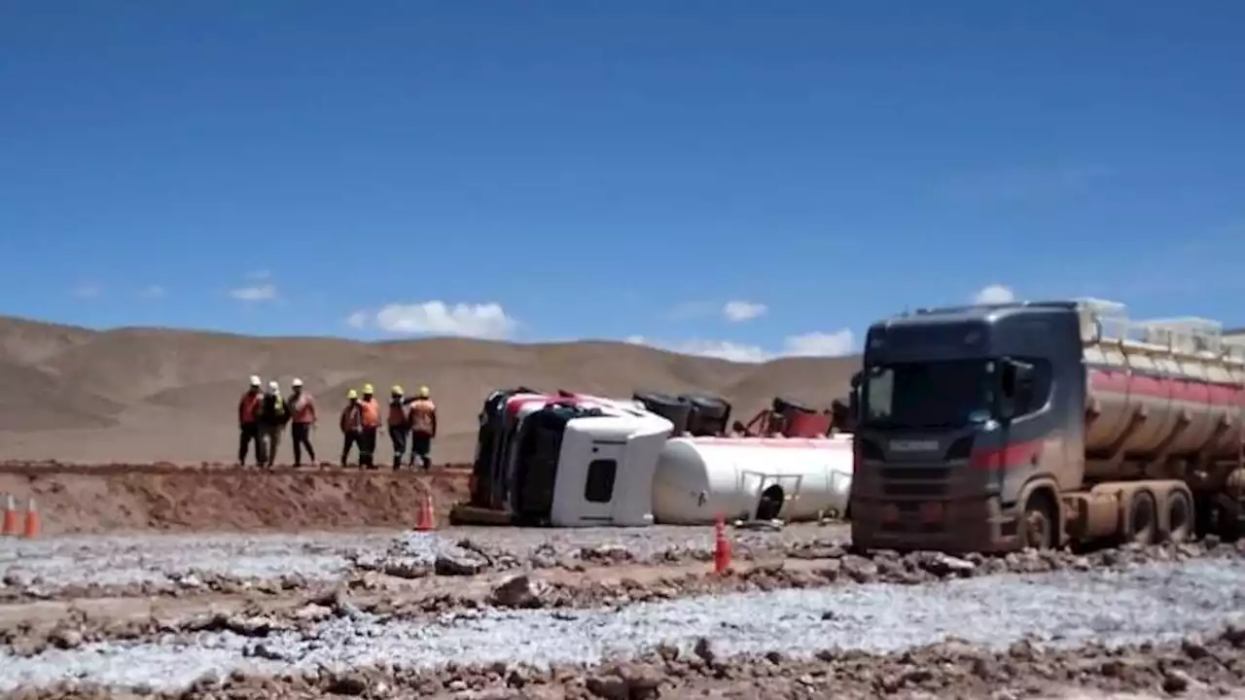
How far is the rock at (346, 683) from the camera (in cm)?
1136.7
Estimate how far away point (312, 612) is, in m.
14.727
